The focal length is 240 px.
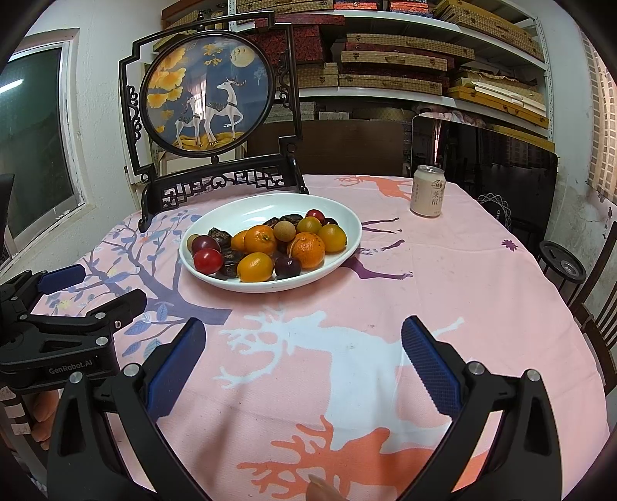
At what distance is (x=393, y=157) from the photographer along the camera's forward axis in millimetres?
1056

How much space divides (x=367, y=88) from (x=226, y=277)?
1130 millimetres

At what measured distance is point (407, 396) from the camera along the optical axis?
0.485 feet

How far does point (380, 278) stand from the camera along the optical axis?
272 mm

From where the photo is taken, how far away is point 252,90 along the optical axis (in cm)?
42.2

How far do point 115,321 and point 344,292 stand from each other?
221 mm

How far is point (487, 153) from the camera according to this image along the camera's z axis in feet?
5.286

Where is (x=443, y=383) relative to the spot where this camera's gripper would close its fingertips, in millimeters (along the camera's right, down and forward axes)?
(50, 12, -63)

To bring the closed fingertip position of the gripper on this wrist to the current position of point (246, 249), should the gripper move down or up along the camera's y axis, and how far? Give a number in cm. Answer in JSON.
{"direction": "up", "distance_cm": 3.9}

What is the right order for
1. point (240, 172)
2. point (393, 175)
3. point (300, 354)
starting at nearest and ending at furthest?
1. point (300, 354)
2. point (240, 172)
3. point (393, 175)

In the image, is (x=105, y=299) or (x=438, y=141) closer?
(x=105, y=299)

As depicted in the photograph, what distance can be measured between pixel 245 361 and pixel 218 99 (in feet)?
1.634

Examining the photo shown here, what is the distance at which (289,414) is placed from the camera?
14.7cm

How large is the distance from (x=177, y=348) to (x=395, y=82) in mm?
1270

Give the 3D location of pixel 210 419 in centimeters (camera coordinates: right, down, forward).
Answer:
(-7.4, 13.1, 14.1)

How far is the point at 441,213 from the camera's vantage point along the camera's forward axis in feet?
1.362

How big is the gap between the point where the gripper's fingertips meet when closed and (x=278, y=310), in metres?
0.118

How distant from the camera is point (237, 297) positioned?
25.8 centimetres

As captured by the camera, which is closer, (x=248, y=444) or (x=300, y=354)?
(x=248, y=444)

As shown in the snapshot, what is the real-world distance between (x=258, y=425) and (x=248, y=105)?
1.794ft

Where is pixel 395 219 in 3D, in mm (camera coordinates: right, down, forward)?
(160, -56, 398)

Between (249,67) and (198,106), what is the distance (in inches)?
5.50

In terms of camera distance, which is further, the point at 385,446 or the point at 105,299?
the point at 105,299

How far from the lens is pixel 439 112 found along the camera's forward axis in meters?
0.933

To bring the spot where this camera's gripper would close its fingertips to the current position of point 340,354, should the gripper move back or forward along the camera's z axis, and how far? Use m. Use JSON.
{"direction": "forward", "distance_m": 0.063}

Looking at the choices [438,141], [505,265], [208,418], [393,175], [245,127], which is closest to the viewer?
[208,418]

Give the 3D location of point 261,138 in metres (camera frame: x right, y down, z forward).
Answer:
(-0.233, -0.606, 1.162)
